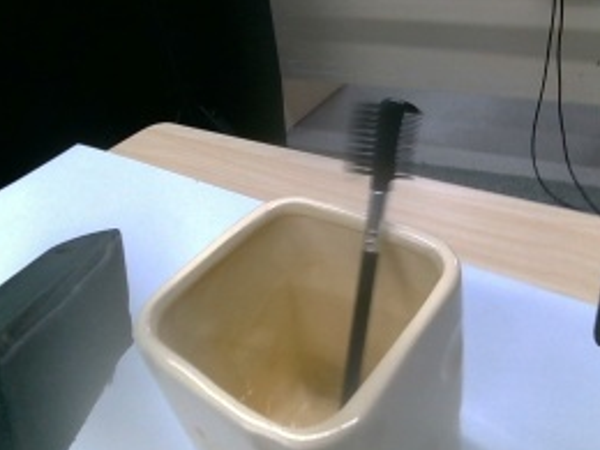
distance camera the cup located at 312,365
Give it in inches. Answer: roughly 9.1 in
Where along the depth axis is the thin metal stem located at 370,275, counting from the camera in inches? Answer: roughly 6.9 in
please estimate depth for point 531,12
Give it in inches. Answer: roughly 46.1 in
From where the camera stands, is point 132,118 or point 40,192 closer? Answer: point 40,192
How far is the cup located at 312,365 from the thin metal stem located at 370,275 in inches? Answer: roughly 3.0 in
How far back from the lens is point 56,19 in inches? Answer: roughly 48.7 in
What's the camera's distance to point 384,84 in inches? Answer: roughly 60.5 in
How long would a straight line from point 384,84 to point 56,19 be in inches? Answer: roughly 36.0 in
